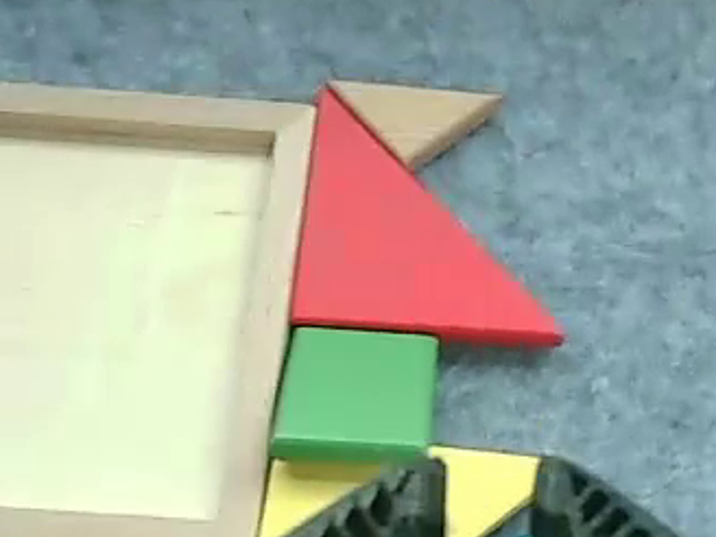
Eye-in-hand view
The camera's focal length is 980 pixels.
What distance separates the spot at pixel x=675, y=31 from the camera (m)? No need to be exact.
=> 0.28m.
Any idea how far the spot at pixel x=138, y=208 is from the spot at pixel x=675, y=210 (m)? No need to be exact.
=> 0.14m.
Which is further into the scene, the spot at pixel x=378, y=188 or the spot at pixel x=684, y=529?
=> The spot at pixel x=378, y=188.
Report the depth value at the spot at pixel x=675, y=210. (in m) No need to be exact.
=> 0.25m.
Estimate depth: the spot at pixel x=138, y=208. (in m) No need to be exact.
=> 0.26m.
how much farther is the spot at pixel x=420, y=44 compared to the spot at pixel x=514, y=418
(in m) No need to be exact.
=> 0.05m.
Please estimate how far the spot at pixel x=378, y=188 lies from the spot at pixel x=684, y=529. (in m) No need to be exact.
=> 0.11m.
